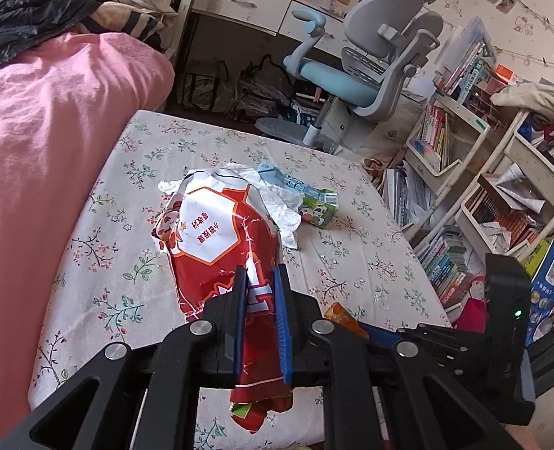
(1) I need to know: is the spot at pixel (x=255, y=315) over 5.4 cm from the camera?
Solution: Yes
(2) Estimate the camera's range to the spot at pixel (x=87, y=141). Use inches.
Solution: 11.7 in
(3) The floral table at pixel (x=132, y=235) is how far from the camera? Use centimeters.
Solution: 26.2 cm
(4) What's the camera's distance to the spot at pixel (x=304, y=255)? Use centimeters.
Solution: 35.1 cm
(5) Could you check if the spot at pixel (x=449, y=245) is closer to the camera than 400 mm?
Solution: No
